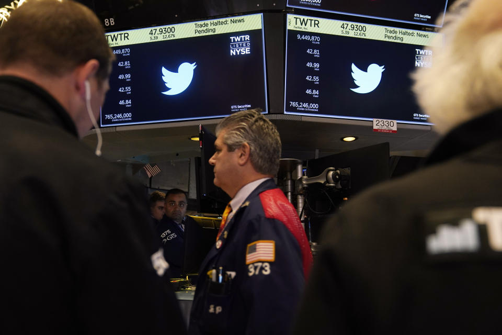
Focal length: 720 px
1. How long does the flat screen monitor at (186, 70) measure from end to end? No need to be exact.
about 0.9 metres
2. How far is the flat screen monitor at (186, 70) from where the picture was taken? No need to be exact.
about 4.2 metres
